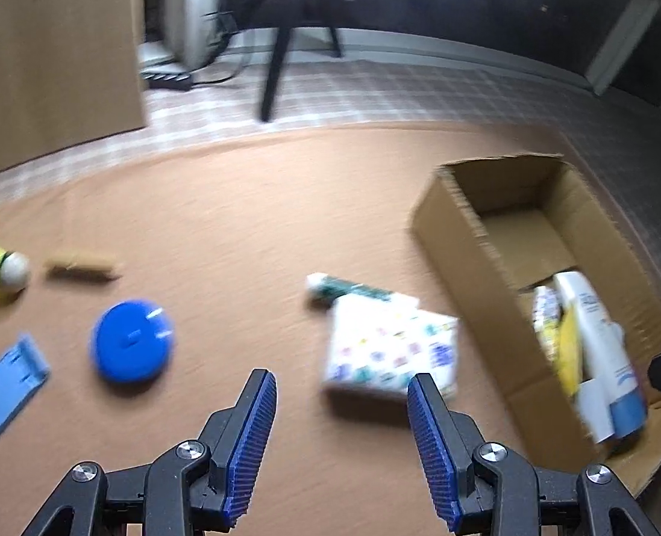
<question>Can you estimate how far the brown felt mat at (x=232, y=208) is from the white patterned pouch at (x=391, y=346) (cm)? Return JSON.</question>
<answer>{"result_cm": 15.4}</answer>
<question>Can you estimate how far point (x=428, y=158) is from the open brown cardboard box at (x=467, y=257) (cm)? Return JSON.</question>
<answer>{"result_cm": 15.3}</answer>
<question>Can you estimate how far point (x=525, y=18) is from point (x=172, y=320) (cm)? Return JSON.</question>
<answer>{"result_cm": 74.1}</answer>
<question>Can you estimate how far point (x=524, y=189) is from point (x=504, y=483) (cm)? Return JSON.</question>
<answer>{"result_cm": 31.4}</answer>
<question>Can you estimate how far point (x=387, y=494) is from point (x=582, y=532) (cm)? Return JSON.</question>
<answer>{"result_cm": 15.6}</answer>
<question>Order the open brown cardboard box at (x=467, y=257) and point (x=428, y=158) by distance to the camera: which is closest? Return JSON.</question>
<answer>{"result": "open brown cardboard box at (x=467, y=257)"}</answer>
